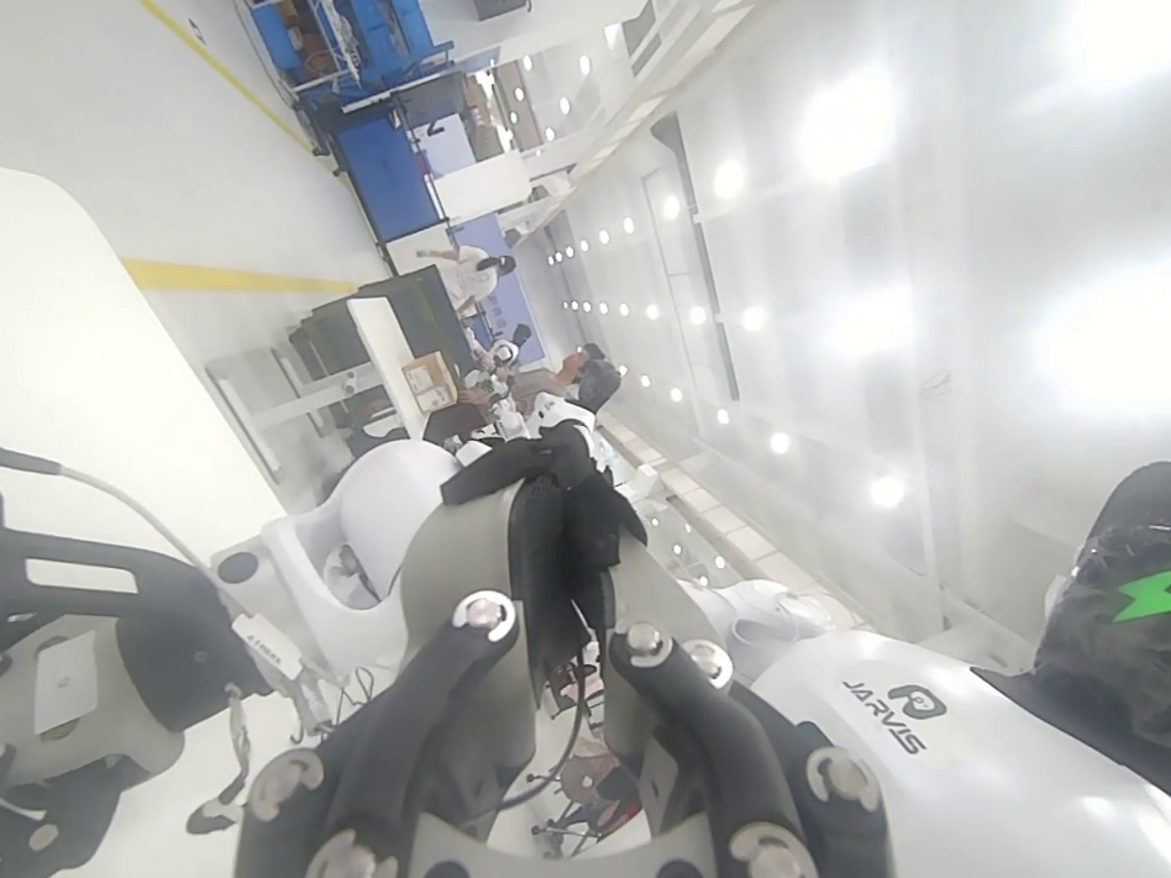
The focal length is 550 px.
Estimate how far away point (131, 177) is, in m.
2.086
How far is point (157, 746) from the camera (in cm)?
21.9
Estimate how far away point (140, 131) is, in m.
2.287
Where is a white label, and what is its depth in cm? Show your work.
Pixel: (67, 667)
Endpoints: (66, 640), (66, 723)
Span in the image = 723 - 640 = 83 px
Physical span ≈ 3.4 cm
Distance from the camera = focal length * physical span / span in the image = 550 * 3.4 / 83 = 22.5 cm
